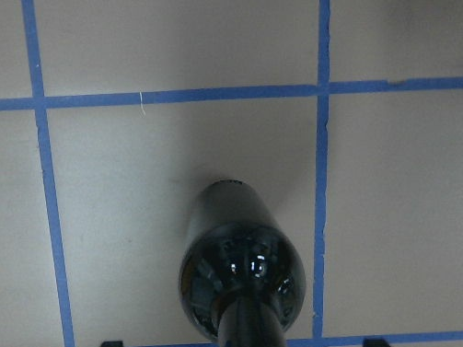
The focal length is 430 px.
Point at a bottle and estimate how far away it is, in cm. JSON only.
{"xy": [243, 282], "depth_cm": 21.0}
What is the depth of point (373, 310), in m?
0.406
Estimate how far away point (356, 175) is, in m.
0.377
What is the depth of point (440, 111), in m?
0.364
